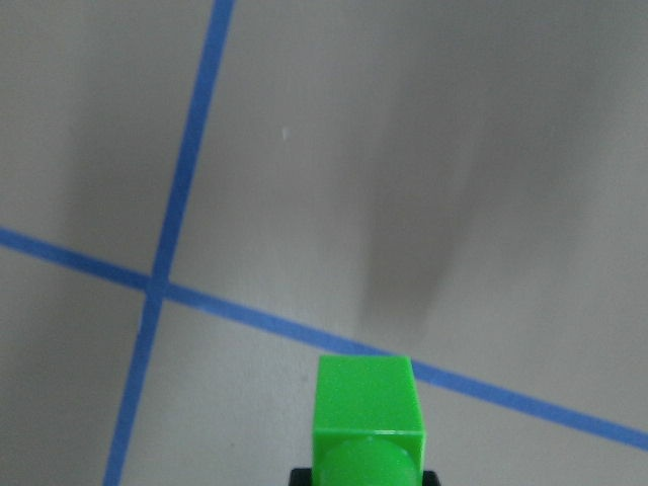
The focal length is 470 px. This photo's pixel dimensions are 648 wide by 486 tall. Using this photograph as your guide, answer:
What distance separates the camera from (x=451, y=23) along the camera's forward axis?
246 millimetres

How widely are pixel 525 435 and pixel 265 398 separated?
159 millimetres

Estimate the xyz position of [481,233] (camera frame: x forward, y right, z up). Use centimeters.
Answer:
(26.3, 8.8, 0.5)

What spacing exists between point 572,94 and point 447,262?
0.111m

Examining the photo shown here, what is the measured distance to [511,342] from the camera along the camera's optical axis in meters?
0.273

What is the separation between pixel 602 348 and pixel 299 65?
23.6 cm

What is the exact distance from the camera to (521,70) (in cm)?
24.8

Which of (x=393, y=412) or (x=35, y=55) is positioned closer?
(x=393, y=412)

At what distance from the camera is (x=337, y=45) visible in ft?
0.821

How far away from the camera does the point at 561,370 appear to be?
0.274 metres

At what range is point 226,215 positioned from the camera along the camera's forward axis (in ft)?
0.882

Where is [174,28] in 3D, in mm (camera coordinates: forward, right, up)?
(253, -81, 115)

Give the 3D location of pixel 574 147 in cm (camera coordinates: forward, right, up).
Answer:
(25.3, 13.5, 5.1)

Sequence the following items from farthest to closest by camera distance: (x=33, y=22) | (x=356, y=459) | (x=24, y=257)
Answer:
1. (x=24, y=257)
2. (x=33, y=22)
3. (x=356, y=459)

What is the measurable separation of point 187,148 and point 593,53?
22.4cm

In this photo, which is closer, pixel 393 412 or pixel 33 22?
pixel 393 412

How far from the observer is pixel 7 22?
0.840 ft

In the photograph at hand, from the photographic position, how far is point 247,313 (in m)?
0.278

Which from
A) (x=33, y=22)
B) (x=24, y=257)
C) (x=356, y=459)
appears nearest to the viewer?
(x=356, y=459)

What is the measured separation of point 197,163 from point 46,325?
139mm

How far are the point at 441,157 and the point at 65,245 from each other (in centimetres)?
22.4

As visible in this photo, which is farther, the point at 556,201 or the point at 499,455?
the point at 499,455

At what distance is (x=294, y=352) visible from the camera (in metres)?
0.281
